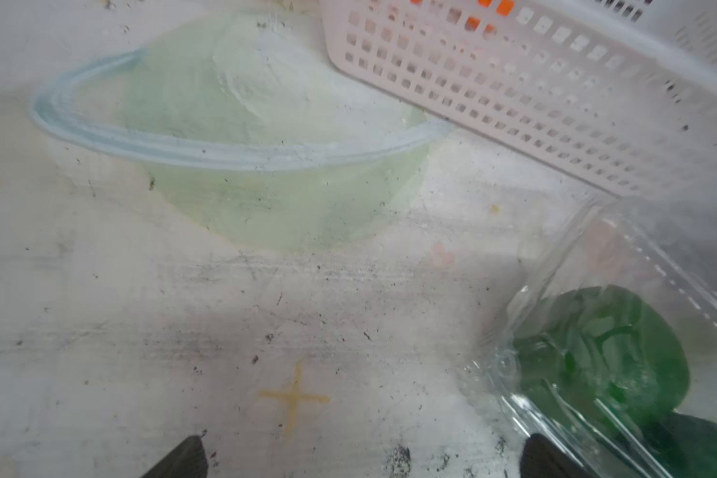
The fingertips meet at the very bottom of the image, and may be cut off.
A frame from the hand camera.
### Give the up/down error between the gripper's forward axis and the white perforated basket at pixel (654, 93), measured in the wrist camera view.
Up 9.0cm

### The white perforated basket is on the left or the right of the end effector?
Right

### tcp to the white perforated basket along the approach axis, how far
13.1cm

